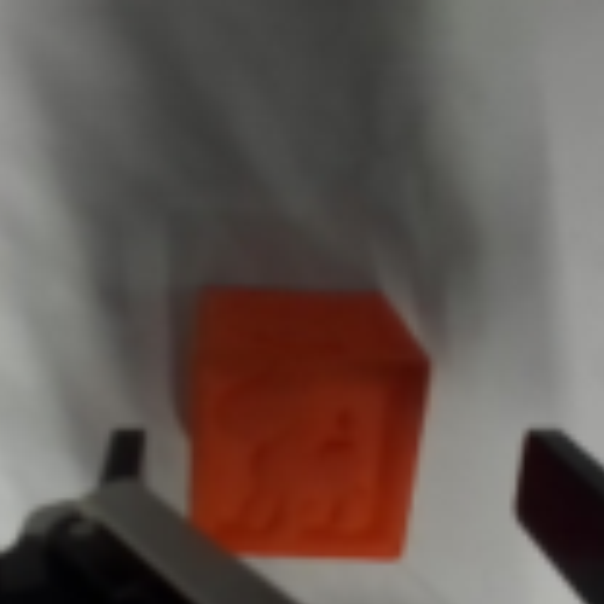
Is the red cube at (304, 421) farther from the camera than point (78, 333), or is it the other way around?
point (78, 333)
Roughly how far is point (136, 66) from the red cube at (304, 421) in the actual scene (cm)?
10.3cm
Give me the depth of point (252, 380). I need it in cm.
16.3cm
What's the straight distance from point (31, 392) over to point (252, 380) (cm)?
8.6cm
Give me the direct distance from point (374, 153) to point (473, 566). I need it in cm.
14.2cm
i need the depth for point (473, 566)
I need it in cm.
24.3cm
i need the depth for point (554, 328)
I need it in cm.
22.0cm
